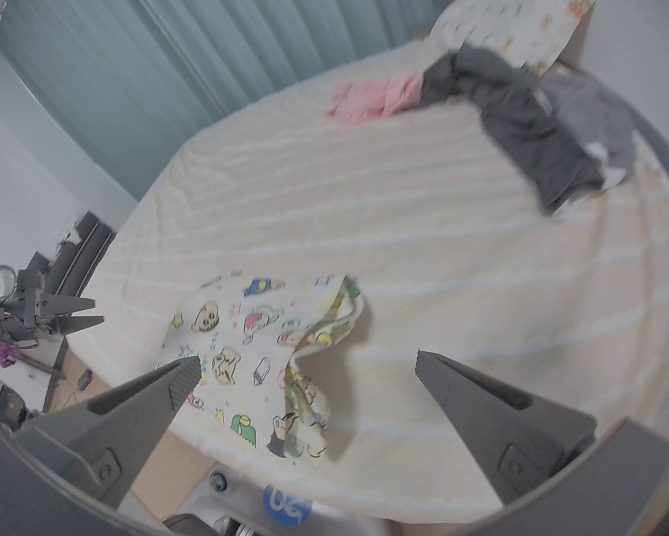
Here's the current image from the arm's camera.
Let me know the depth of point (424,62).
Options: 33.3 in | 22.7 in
22.7 in
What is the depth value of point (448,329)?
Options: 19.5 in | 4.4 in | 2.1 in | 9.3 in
9.3 in
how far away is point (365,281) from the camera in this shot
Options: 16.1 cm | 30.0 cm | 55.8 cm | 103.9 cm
30.0 cm
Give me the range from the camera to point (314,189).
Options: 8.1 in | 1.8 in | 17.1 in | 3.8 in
17.1 in
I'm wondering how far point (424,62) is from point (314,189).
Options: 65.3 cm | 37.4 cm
65.3 cm
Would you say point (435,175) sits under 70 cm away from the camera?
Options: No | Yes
Yes
